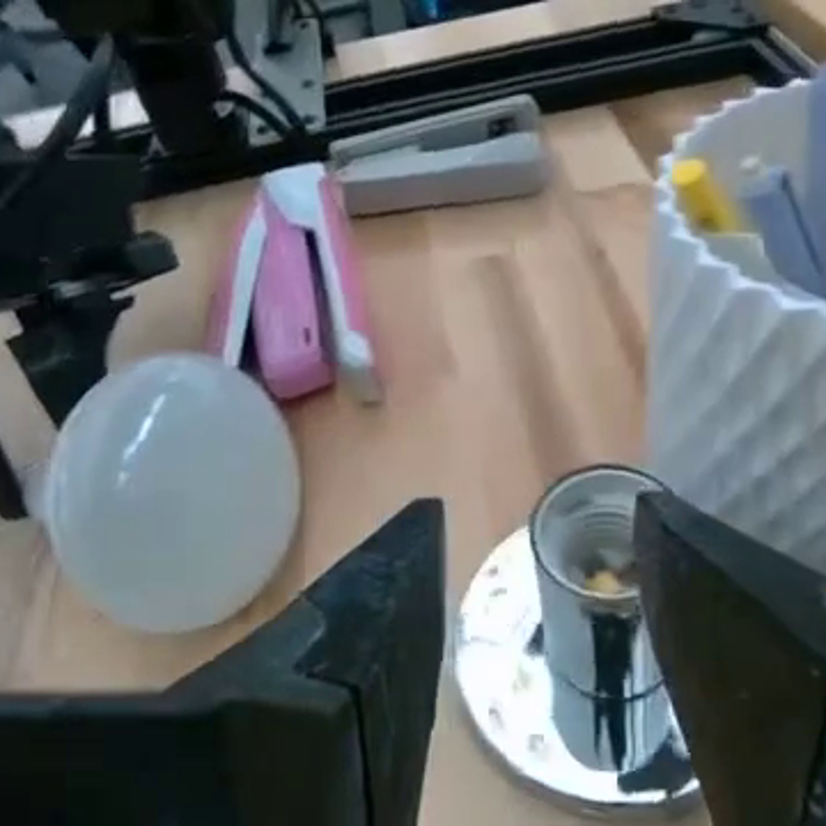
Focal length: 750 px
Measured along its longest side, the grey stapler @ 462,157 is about 12 cm.
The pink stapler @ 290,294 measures 7 cm across.
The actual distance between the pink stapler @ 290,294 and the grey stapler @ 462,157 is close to 14 cm.
